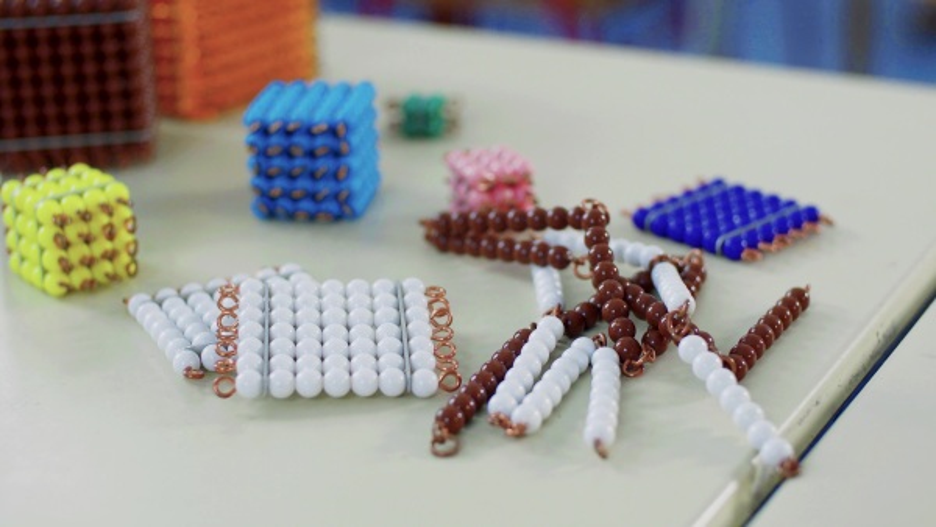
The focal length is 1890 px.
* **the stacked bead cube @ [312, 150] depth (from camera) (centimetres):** 64.0
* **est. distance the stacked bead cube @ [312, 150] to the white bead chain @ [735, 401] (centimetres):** 18.8
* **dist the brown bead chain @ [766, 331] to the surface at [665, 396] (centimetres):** 4.2
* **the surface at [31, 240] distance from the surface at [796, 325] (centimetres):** 24.1
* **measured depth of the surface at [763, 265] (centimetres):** 61.6
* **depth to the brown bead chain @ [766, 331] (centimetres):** 56.0
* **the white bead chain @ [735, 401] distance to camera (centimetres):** 52.5
